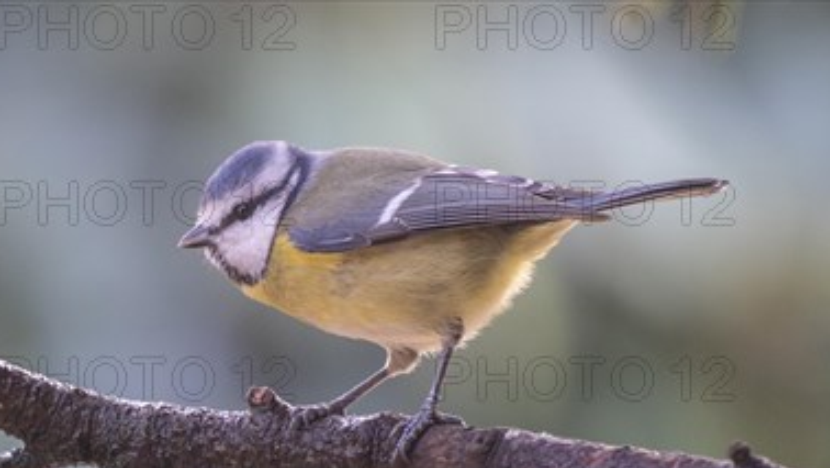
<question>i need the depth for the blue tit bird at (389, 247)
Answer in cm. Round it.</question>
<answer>Roughly 50 cm.</answer>
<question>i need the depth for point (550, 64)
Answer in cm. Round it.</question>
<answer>Roughly 54 cm.</answer>
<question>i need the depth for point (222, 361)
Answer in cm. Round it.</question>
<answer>Roughly 56 cm.</answer>
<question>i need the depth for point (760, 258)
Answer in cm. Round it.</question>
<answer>Roughly 50 cm.</answer>
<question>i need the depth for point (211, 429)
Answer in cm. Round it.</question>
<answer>Roughly 39 cm.</answer>
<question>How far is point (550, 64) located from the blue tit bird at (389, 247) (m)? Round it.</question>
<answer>Roughly 0.07 m.</answer>
